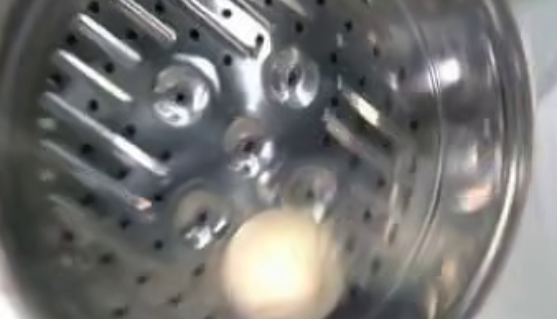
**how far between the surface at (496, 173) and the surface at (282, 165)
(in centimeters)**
About 13.3 cm

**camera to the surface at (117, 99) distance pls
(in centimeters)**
About 32.2 cm

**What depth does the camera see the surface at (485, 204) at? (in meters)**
About 0.346 m

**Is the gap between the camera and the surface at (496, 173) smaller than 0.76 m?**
Yes

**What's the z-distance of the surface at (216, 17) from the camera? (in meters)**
About 0.347 m

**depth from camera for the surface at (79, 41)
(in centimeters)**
About 31.5 cm

